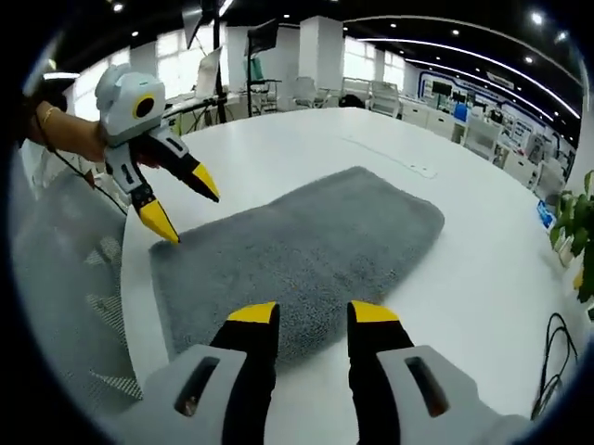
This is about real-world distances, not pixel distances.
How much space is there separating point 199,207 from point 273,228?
5.21 inches

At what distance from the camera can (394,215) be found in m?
0.27

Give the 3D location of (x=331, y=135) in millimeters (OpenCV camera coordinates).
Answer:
(76, -239, 549)

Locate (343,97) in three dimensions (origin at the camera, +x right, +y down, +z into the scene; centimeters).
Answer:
(53.1, -166.4, 237.3)

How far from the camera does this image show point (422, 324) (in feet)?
0.48

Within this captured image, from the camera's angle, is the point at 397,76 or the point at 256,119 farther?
the point at 397,76

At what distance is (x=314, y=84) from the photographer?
299.2cm

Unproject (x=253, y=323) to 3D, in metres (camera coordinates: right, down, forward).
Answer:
(-0.025, 0.051, 0.081)

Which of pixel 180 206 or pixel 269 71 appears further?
pixel 269 71

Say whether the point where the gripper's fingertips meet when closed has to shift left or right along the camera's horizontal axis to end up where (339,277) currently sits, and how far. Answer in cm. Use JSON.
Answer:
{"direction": "right", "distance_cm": 2.2}

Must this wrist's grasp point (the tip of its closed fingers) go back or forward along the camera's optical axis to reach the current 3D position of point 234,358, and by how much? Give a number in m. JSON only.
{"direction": "back", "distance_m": 0.074}

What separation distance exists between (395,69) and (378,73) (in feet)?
2.88

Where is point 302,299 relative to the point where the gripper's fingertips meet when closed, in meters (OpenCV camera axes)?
(-0.015, 0.021, 0.039)

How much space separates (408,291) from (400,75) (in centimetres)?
766.8

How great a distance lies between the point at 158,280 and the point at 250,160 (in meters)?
0.31

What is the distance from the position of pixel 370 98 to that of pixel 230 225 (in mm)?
3004

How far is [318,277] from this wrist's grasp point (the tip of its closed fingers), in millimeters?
61

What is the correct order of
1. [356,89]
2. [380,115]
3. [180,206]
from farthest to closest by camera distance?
[356,89]
[380,115]
[180,206]

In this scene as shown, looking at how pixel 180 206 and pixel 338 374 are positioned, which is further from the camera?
pixel 180 206

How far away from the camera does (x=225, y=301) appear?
0.15m

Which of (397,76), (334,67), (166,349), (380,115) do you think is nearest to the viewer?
(166,349)

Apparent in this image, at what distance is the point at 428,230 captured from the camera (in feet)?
0.79

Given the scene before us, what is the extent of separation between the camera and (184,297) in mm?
150

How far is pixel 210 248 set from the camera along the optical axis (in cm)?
20.1

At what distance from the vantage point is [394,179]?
353 mm

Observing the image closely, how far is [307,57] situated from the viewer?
3.44 metres

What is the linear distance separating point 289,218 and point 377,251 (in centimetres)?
11.8
